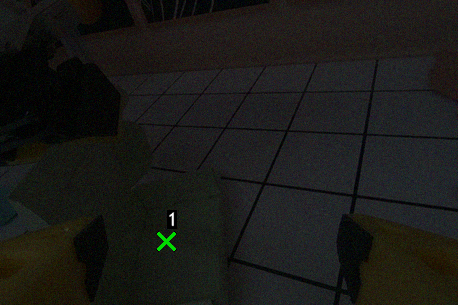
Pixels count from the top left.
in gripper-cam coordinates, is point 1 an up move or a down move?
down

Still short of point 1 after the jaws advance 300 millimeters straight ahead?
no

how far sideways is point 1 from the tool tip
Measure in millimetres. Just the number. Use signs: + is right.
-55

